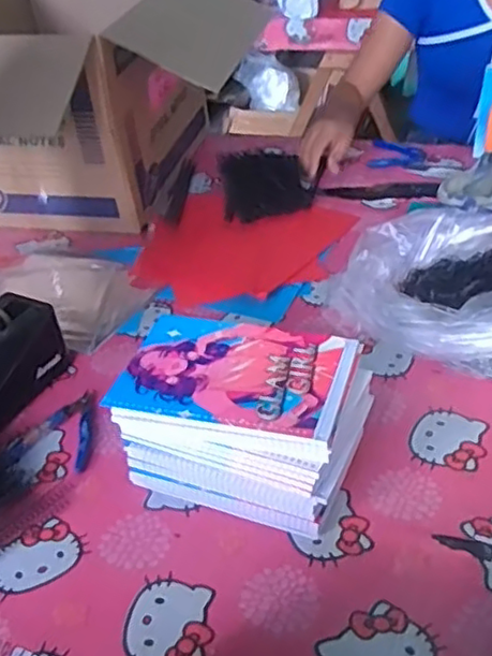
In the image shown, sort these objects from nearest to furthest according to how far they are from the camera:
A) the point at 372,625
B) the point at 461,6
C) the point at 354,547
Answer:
the point at 372,625 < the point at 354,547 < the point at 461,6

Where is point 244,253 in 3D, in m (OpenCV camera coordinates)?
(-0.002, -0.107, 1.034)

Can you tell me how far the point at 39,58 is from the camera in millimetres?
974

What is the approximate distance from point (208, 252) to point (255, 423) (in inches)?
19.94

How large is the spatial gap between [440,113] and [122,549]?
1153 millimetres

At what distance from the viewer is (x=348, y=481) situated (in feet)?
2.182

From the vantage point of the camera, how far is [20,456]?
0.725 m

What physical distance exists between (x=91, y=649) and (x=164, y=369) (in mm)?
256

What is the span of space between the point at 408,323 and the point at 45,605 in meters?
0.473

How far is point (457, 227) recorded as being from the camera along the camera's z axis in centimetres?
90.7

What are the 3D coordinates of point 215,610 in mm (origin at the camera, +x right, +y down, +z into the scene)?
(-25, 240, 566)

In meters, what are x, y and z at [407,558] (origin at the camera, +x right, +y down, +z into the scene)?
(0.142, 0.203, 0.589)

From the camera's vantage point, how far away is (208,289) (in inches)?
37.90

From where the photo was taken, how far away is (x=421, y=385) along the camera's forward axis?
774 millimetres

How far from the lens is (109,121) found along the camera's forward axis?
3.370 feet

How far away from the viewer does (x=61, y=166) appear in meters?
1.106

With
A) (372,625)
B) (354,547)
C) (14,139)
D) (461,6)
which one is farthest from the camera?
(461,6)

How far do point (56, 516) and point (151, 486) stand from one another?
0.098 meters

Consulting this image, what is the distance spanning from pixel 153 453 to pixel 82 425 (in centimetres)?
14.5

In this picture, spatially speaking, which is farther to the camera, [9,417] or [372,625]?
[9,417]

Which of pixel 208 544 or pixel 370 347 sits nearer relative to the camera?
pixel 208 544

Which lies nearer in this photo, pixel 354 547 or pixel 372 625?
pixel 372 625

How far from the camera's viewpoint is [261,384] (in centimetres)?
62.9
